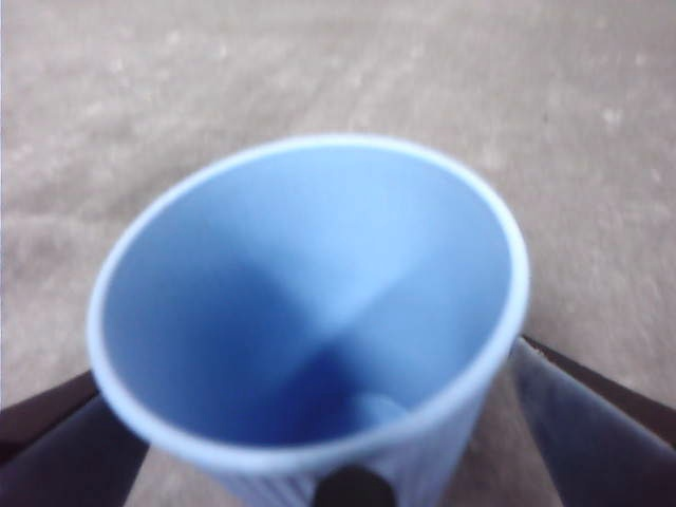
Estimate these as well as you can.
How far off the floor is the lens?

About 17.3 cm.

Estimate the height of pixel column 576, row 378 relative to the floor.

About 9.2 cm.

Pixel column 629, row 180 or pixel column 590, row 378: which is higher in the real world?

Pixel column 590, row 378.

